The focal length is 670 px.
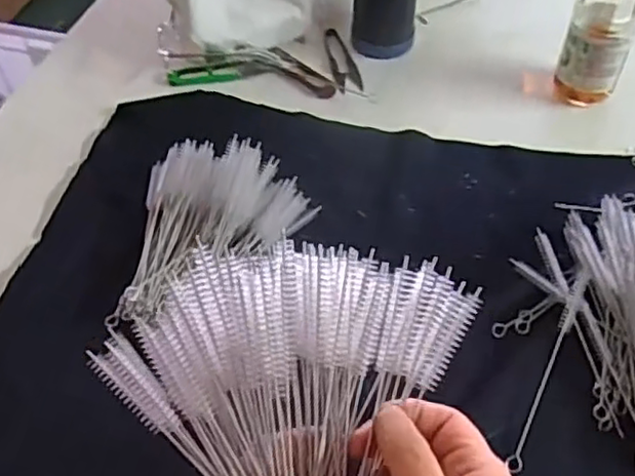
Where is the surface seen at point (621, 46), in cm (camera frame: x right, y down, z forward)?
(27.8, -17.5, 61.4)

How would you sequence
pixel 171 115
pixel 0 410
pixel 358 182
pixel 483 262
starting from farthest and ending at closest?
pixel 171 115
pixel 358 182
pixel 483 262
pixel 0 410

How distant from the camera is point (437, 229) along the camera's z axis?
1.870ft

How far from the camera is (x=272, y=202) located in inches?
21.80

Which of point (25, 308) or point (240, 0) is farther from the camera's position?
point (240, 0)

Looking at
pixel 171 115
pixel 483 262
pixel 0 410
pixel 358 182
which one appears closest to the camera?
pixel 0 410

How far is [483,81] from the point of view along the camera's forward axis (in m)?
0.69

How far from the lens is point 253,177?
0.55 metres

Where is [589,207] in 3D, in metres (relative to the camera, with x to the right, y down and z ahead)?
(0.232, -0.026, 0.571)

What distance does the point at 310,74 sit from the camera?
27.33 inches

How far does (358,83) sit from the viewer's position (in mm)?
690

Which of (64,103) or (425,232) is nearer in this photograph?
(425,232)

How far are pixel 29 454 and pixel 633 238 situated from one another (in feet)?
1.53

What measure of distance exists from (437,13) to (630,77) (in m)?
0.22

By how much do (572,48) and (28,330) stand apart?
53.9 centimetres

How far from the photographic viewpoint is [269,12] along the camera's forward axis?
2.226 feet

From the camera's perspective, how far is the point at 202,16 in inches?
26.08

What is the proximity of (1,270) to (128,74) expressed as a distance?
0.851ft

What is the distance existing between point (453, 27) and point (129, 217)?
1.398 feet

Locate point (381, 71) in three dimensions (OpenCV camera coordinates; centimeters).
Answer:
(6.7, -17.5, 70.3)

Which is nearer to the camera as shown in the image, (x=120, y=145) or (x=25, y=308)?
(x=25, y=308)

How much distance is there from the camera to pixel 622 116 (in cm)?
65.7

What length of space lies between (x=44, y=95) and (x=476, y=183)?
44.2 centimetres
